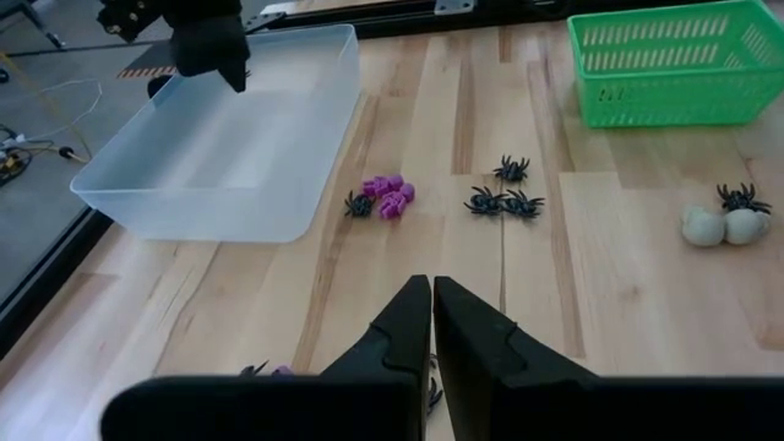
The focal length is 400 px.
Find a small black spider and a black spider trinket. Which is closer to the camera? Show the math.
Small black spider: at (523, 207), depth ≈ 29.5 cm
Black spider trinket: at (360, 203), depth ≈ 32.7 cm
Depths: 29.5 < 32.7
Answer: small black spider
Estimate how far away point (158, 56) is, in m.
2.89
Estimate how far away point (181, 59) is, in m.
0.32
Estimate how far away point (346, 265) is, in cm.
29.3
